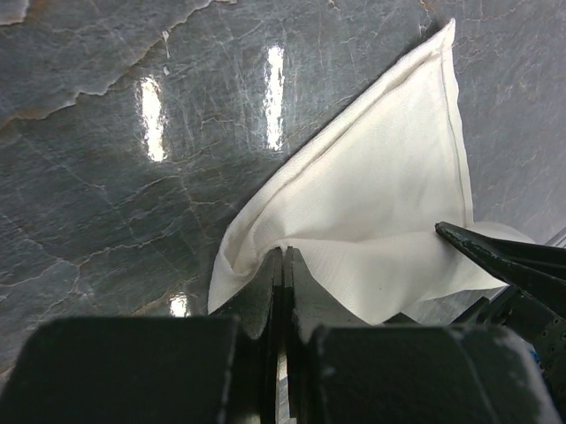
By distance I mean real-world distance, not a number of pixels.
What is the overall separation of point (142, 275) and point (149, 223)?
2.0 centimetres

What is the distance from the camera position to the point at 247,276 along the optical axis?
149mm

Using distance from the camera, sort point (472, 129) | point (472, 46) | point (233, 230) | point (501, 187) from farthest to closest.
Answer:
point (501, 187) > point (472, 129) > point (472, 46) > point (233, 230)

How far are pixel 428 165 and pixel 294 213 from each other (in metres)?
0.11

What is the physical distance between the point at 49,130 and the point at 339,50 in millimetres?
108

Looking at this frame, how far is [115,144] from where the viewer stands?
0.10m

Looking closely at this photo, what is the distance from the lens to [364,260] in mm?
168

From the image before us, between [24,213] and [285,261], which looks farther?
[285,261]

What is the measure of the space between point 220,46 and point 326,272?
0.10m

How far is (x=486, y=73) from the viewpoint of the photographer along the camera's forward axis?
225mm

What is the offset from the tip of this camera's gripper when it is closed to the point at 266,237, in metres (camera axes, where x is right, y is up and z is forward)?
(-0.008, 0.008, 0.003)

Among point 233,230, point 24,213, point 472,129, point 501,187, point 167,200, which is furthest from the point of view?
point 501,187

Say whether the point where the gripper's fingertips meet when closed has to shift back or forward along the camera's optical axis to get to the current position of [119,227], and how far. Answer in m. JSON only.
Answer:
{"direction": "back", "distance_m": 0.037}

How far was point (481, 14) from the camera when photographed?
0.641 feet

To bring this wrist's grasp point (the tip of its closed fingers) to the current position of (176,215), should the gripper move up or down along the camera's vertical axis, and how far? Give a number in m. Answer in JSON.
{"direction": "up", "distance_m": 0.018}

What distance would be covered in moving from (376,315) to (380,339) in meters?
0.15

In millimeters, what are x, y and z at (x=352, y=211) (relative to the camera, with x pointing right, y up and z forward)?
(34, 1, 184)

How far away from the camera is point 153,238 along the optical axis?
121 mm

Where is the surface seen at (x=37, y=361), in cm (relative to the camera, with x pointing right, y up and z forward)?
(-2.3, -1.4, 3.1)

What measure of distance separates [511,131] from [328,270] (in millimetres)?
235

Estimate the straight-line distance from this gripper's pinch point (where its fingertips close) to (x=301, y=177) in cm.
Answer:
3.5

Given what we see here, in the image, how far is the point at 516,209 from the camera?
0.39 meters

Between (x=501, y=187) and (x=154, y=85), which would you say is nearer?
(x=154, y=85)

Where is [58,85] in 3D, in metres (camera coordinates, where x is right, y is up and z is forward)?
(-0.059, 0.033, 0.088)

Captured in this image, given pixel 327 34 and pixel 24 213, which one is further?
pixel 327 34

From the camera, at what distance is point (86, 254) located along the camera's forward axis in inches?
4.27

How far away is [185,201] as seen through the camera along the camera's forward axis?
123 mm
